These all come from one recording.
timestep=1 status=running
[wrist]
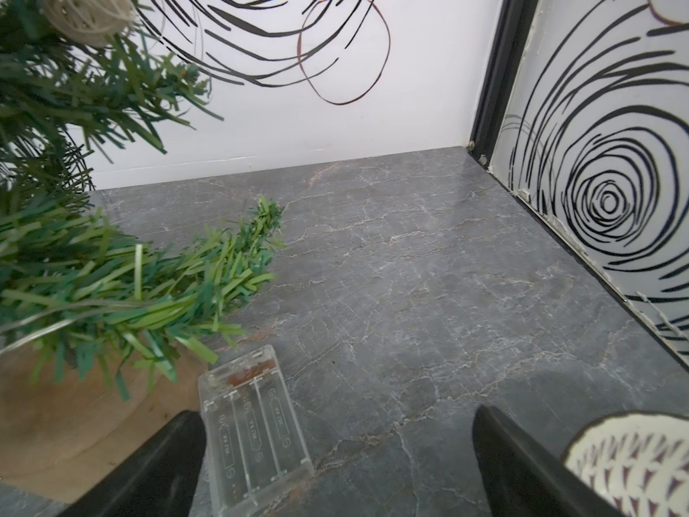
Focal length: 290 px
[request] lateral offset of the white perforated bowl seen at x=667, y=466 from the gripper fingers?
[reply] Right 14 centimeters.
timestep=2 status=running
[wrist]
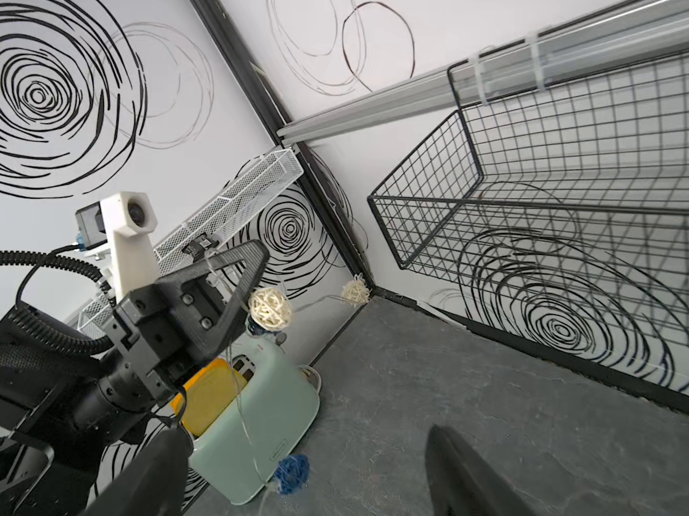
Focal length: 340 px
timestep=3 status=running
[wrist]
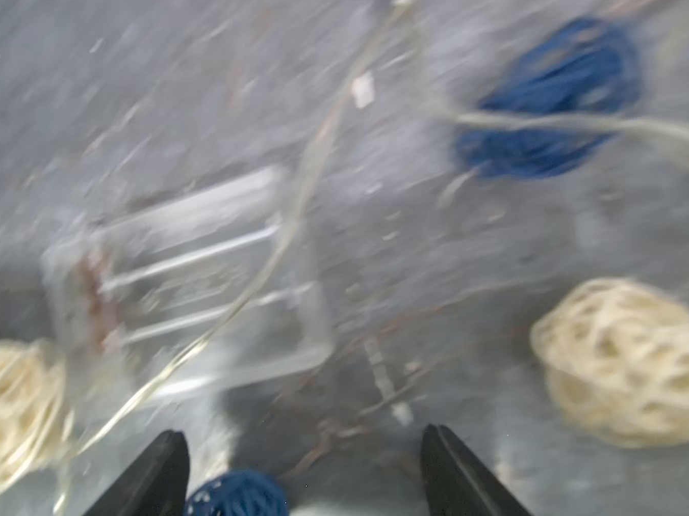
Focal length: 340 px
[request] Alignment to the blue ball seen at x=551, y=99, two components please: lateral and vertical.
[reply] Right 6 centimeters, then up 8 centimeters.
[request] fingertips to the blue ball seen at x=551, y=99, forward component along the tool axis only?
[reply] 3 centimeters.
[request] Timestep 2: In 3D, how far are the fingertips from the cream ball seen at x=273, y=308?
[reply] 15 centimeters.
